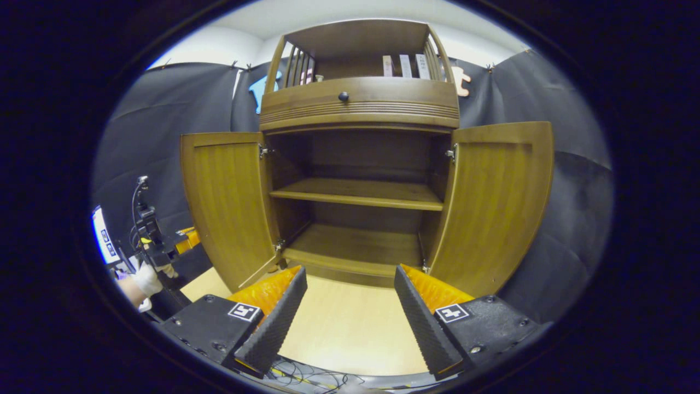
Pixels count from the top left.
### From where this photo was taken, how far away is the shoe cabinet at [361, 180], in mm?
719 mm

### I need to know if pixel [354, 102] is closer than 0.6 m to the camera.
yes

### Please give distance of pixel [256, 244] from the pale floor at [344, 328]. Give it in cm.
40.9 cm

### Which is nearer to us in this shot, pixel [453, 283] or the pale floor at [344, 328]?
pixel [453, 283]

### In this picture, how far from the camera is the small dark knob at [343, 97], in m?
0.349 m

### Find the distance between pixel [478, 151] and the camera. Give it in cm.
24.2 cm

